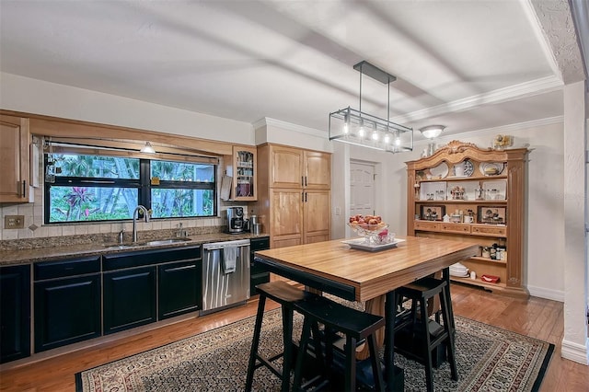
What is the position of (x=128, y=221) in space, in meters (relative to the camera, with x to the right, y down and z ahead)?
(-1.94, 0.30, 3.23)

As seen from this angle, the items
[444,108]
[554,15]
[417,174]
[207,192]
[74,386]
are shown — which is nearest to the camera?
[554,15]

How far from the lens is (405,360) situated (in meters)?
2.33

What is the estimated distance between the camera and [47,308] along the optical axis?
231 centimetres

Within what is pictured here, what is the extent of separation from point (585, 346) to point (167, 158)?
14.7 feet

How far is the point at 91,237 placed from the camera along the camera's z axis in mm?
2973

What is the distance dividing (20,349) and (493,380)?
3652 mm

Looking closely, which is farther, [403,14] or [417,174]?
[417,174]

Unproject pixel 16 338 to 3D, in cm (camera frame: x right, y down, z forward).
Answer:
(-221, 113, 220)

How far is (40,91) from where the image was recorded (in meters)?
2.53

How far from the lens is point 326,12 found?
5.33 ft

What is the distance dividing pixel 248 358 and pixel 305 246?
3.39 ft

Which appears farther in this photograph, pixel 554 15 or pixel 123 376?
pixel 123 376

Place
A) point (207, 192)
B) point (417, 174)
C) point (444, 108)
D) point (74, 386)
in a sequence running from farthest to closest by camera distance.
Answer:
point (417, 174) → point (207, 192) → point (444, 108) → point (74, 386)

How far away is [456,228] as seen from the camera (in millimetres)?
4242

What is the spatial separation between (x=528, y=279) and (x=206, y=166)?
4.70m

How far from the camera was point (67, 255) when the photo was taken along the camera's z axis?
2.38 metres

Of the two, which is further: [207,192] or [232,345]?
[207,192]

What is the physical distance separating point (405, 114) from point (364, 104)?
0.72 meters

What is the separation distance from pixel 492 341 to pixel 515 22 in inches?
102

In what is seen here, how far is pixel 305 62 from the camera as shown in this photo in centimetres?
221

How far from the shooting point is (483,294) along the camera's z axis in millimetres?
3820

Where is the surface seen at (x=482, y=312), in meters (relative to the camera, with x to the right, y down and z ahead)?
(2.18, 1.35, 3.21)
